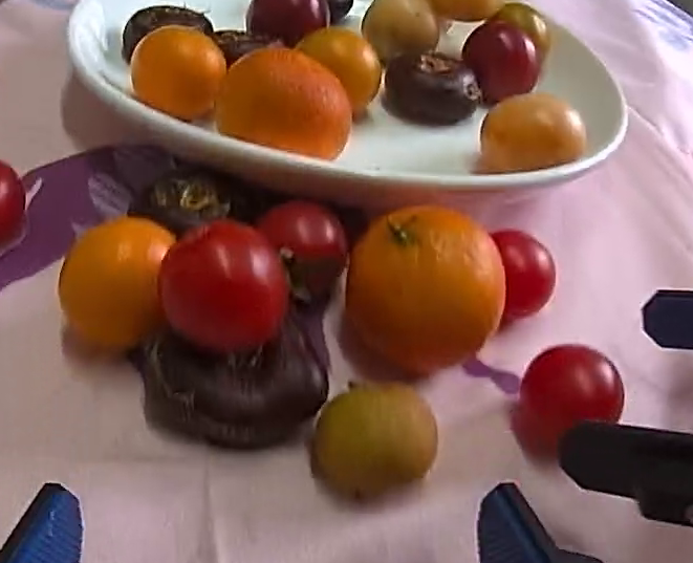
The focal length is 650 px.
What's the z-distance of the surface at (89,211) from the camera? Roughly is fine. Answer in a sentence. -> The camera's distance to the surface at (89,211) comes out to 9 inches.
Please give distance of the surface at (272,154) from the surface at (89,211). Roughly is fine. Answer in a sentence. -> A string stretched from the surface at (272,154) to the surface at (89,211) would measure 3 inches.
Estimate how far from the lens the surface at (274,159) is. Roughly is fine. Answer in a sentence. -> Measured from the camera, the surface at (274,159) is 7 inches away.
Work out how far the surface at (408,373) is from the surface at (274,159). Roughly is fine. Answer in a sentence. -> Taking depth into account, the surface at (408,373) and the surface at (274,159) are 3 inches apart.
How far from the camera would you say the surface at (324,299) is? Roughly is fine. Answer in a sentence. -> Measured from the camera, the surface at (324,299) is 8 inches away.
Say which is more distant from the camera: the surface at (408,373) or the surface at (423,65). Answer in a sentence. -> Between the surface at (408,373) and the surface at (423,65), the one lying at greater depth is the surface at (423,65).
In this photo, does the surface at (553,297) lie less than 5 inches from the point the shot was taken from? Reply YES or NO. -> NO
